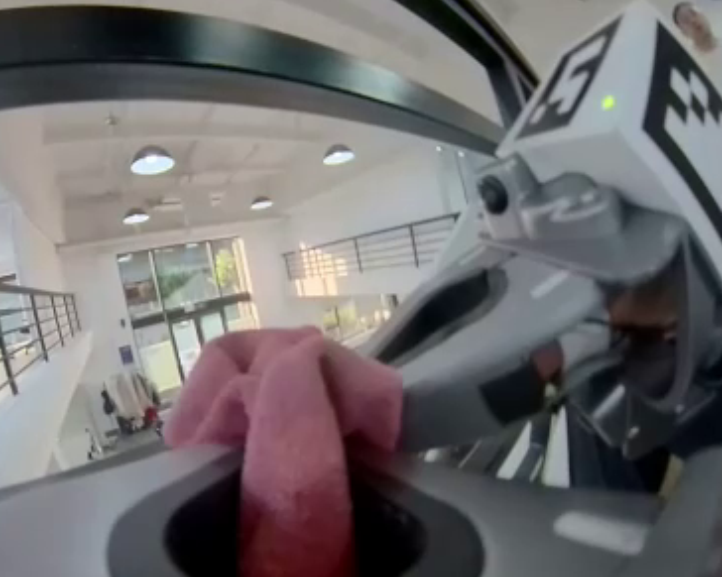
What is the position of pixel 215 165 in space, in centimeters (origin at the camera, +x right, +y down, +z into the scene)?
(-307.2, -275.4, 569.3)

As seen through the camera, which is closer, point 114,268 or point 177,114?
point 177,114

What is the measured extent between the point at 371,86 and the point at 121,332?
7453 mm

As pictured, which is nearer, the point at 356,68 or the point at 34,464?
the point at 356,68

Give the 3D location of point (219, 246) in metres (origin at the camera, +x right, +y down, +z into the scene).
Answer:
(-3.742, -1.148, 7.290)

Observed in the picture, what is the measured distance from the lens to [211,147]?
4.98 metres

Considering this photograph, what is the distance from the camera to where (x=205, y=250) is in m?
7.04

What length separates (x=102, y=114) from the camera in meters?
2.75

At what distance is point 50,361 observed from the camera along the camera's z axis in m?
2.03

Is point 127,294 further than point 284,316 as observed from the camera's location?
No

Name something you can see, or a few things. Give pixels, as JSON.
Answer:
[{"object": "pink cloth", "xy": [290, 425]}]

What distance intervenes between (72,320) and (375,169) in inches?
278.74

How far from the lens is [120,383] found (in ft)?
16.25

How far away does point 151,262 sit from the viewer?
5.96 metres

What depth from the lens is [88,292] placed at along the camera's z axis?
186.32 inches

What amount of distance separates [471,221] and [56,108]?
18.702 feet

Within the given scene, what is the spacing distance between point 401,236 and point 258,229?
3.96 meters

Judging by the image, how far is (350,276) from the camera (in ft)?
22.29
